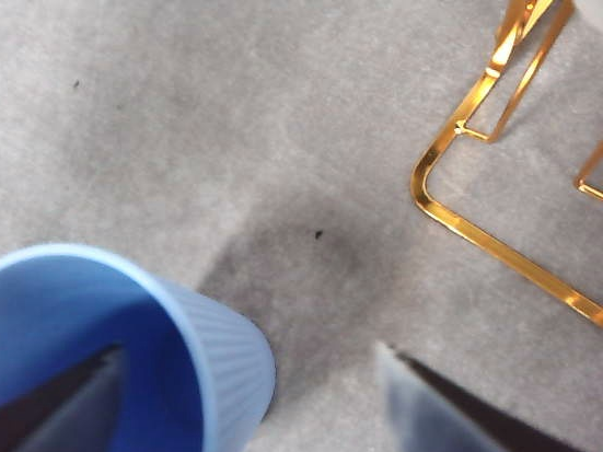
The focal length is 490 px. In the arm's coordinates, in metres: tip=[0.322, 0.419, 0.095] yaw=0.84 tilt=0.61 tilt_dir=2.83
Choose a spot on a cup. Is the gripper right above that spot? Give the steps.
Cup: at (68, 329)
Going straight down, the gripper lands at: (261, 356)
Gap right in the image ≈ -0.069 m
Gap up in the image ≈ 0.008 m
Image right, in the arm's axes = (cos(yaw), sin(yaw)) = (cos(0.84), sin(0.84)) = (0.667, 0.745)
Image up, in the arm's axes = (-sin(yaw), cos(yaw)) = (-0.745, 0.667)
Move = gap right · image right + gap up · image up = -0.069 · (0.667, 0.745) + 0.008 · (-0.745, 0.667) = (-0.052, -0.046) m
Goal = tip + move = (0.322, 0.419) + (-0.052, -0.046) = (0.270, 0.373) m
Length of the move = √((-0.052)² + (-0.046)²) = 0.069 m
Lined up (within 0.02 m)? 0.069 ≥ 0.02, so no
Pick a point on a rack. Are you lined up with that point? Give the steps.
Rack: at (483, 234)
Going straight down, the gripper lands at: (261, 356)
Gap right in the image ≈ 0.068 m
Gap up in the image ≈ 0.047 m
Image right, in the arm's axes = (cos(yaw), sin(yaw)) = (cos(0.84), sin(0.84)) = (0.667, 0.745)
Image up, in the arm's axes = (-sin(yaw), cos(yaw)) = (-0.745, 0.667)
Move = gap right · image right + gap up · image up = 0.068 · (0.667, 0.745) + 0.047 · (-0.745, 0.667) = (0.010, 0.082) m
Goal = tip + move = (0.322, 0.419) + (0.010, 0.082) = (0.332, 0.501) m
Length of the move = √(0.010² + 0.082²) = 0.083 m
Lined up (within 0.02 m)? 0.083 ≥ 0.02, so no
